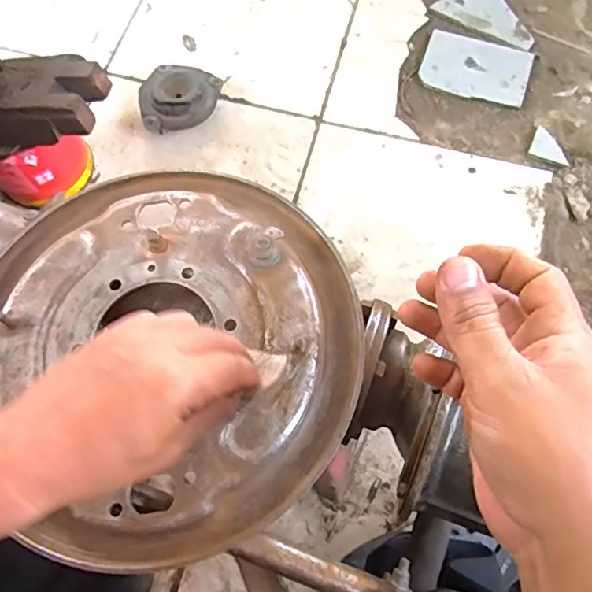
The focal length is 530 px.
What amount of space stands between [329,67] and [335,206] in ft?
0.937

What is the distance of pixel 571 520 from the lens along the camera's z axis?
0.616 ft

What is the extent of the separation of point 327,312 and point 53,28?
0.890 meters

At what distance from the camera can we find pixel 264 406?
0.367 m

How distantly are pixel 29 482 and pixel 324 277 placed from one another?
0.835 ft

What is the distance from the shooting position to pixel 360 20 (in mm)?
991

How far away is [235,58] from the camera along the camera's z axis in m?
0.966

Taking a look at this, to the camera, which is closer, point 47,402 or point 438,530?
point 47,402

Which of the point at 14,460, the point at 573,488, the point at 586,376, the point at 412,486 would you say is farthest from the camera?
the point at 412,486

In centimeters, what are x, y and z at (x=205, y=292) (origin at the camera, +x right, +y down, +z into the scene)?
(-7.1, -0.3, 41.0)

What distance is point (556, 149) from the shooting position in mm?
881

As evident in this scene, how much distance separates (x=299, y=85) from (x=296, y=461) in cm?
75.9

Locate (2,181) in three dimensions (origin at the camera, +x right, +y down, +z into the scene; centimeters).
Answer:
(-42.6, -16.6, 76.5)

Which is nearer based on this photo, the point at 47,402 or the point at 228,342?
the point at 47,402

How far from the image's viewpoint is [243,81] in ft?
3.118

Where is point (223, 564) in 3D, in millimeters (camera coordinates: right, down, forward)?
(-92, 341, 668)

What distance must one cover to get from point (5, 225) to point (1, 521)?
0.309m

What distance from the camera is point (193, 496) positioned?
34.8cm

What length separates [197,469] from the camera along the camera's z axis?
35.6 cm

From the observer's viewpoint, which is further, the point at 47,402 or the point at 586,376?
the point at 47,402

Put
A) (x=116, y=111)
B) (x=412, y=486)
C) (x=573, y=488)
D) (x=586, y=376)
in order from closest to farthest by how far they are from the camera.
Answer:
(x=573, y=488), (x=586, y=376), (x=412, y=486), (x=116, y=111)

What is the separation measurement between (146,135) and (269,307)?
0.614 meters

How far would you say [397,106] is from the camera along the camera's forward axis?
3.019ft
